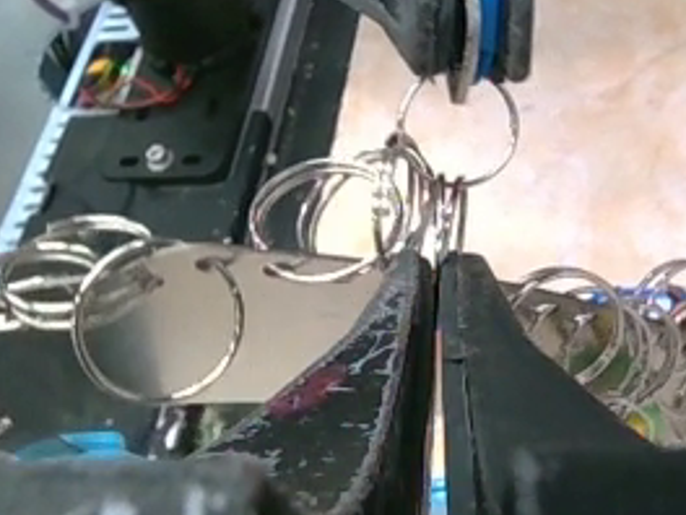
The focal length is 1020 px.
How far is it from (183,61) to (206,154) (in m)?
0.067

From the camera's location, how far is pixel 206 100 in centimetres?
55.6

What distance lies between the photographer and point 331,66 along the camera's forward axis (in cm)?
56.5

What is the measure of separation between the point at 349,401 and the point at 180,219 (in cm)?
43.8

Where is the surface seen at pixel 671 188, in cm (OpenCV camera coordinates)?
(15.1, -3.1, 45.6)

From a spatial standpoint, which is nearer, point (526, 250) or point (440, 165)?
point (526, 250)

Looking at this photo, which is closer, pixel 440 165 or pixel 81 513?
pixel 81 513

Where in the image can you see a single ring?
[453,126]

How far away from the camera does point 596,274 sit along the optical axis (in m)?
0.443

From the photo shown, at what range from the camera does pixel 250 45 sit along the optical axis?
57.1 cm

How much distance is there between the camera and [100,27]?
625 mm

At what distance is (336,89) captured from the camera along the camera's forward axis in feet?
1.817

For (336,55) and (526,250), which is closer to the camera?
(526,250)

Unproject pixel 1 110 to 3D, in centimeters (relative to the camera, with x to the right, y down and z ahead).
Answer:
(-19.4, -8.5, 60.4)

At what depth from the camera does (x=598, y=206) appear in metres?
0.462

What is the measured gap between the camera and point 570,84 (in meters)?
0.506

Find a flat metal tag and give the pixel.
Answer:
(201, 313)

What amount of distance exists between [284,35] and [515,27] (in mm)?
455

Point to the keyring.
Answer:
(339, 209)

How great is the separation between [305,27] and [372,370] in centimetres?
50.9
